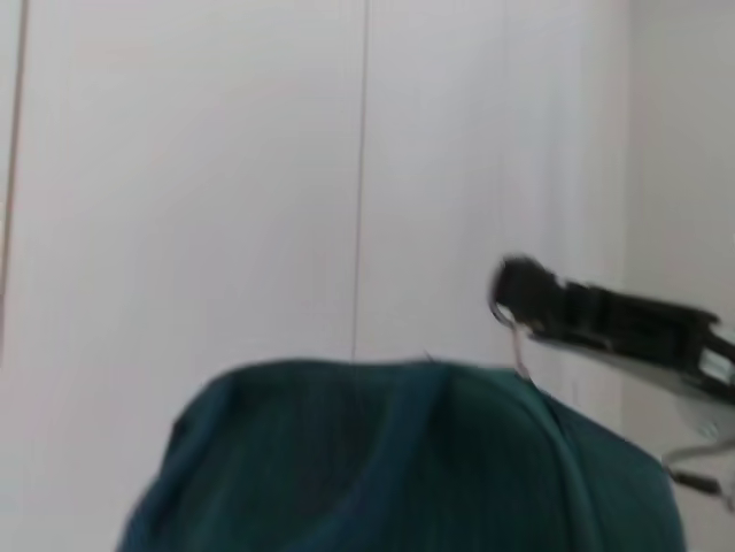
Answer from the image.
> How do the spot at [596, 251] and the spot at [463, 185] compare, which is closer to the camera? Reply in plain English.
Of the spot at [596, 251] and the spot at [463, 185], the lower depth value goes to the spot at [463, 185].
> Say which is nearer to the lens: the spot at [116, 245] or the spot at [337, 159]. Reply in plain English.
Of the spot at [116, 245] and the spot at [337, 159], the lower depth value goes to the spot at [116, 245].
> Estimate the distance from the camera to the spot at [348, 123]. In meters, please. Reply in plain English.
The spot at [348, 123] has a depth from the camera of 0.707 meters.
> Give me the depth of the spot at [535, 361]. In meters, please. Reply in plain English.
The distance between the lens and the spot at [535, 361] is 1.093 meters.
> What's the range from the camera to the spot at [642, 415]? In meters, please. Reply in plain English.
In this image, the depth of the spot at [642, 415] is roughly 1.465 meters.
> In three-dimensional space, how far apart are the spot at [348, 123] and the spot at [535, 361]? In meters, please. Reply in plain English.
The actual distance between the spot at [348, 123] and the spot at [535, 361] is close to 0.558 meters.
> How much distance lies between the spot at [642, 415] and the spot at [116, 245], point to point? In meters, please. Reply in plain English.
The straight-line distance between the spot at [642, 415] and the spot at [116, 245] is 1.271 meters.
